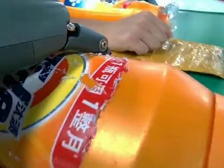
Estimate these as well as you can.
Where along the depth axis is pixel <179, 43>, counting from the camera?
1. 25.9 in 2. 13.8 in
Answer: 2
Distance from pixel <123, 4> to pixel <179, 43>?
1. 6.0 in 2. 10.8 in
Answer: 1
How far does pixel <121, 4> lie from the point of view of this shot?
1. 9.0 in 2. 16.1 in
Answer: 2
What is the true 3D distance from pixel <182, 55> to pixel <79, 1>?
1. 21.0 in 2. 73.6 in 3. 39.3 in 4. 11.2 in
Answer: 4
How far off is pixel <182, 55> from whoever took this picture?
1. 12.0 in 2. 22.6 in 3. 6.4 in
Answer: 1
